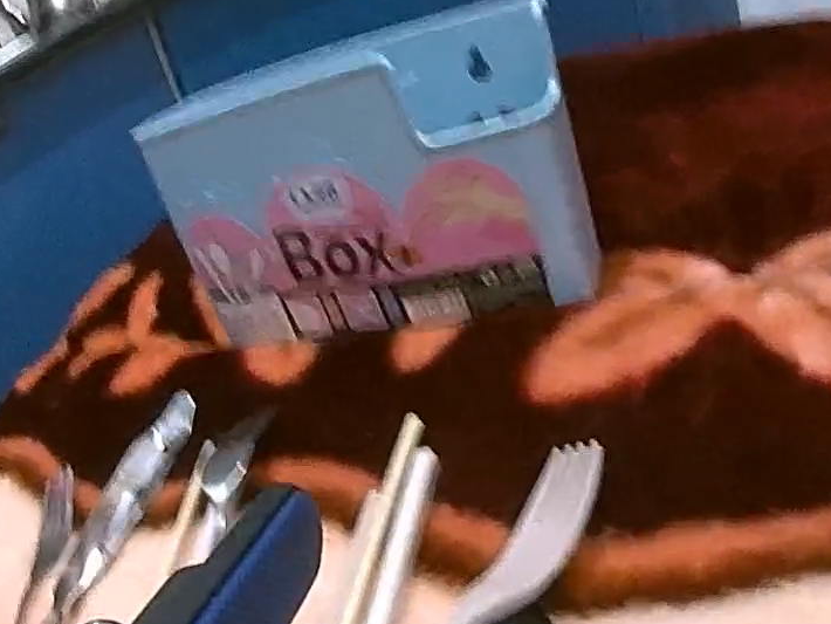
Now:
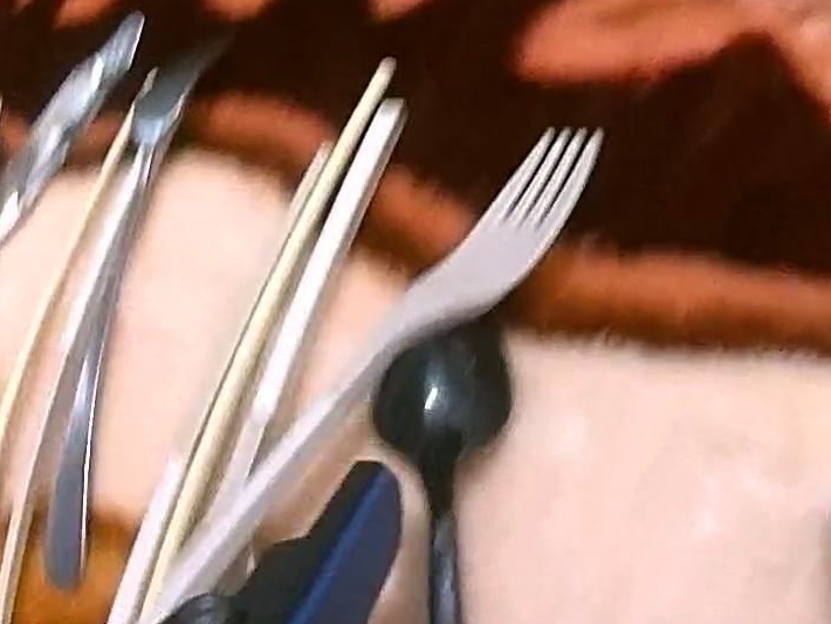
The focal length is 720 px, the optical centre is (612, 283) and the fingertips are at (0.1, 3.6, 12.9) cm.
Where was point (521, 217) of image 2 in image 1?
[550, 514]
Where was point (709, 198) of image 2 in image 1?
[705, 473]
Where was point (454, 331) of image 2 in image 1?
[510, 619]
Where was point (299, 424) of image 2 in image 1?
out of view
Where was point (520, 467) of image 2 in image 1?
out of view
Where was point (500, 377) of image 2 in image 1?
out of view
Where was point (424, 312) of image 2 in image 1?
[482, 607]
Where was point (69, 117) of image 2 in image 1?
[138, 481]
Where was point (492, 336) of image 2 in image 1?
[542, 622]
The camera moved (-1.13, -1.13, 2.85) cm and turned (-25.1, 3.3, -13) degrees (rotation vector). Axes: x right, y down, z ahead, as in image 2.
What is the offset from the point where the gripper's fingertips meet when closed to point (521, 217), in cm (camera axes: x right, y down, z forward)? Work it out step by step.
Same point in image 1: (550, 514)
Lens distortion: too large to triangulate
Depth by eye ≈ 16.0 cm
Right of the camera = (x - centre x) × depth / focal length = (521 - 612) × 16.0 / 720 = -2.0 cm
Down from the camera = (y - centre y) × depth / focal length = (217 - 283) × 16.0 / 720 = -1.5 cm
From the fingertips = (right, down, depth) - fingertips = (-2.0, -1.5, 16.0) - (0.1, 3.6, 12.9) = (-2.1, -5.1, 3.1) cm
Between the fingers? no
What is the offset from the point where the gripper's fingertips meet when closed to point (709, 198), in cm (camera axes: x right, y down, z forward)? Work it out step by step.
Same point in image 1: (705, 473)
Lens distortion: small
With the camera's turn undone = (705, 473) rotated by (25.1, -3.3, 13) degrees = (653, 165)
Disparity in x = 653 - 709 = -56 px
Pixels from centre = 653 - 612 = 41 px
Depth = (focal length × move right - pixels from centre × move ahead) / disparity = (720 × (-1.13) - 41 × 2.85) / (-56) = (-813.6 - 116.85) / (-56) = -930.45 / (-56) = 16.6 cm
Right of the camera = (x - centre x) × depth / focal length = (709 - 612) × 16.6 / 720 = 2.2 cm
Down from the camera = (y - centre y) × depth / focal length = (198 - 283) × 16.6 / 720 = -2.0 cm
From the fingertips = (right, down, depth) - fingertips = (2.2, -2.0, 16.6) - (0.1, 3.6, 12.9) = (2.1, -5.6, 3.7) cm
Between the fingers? no
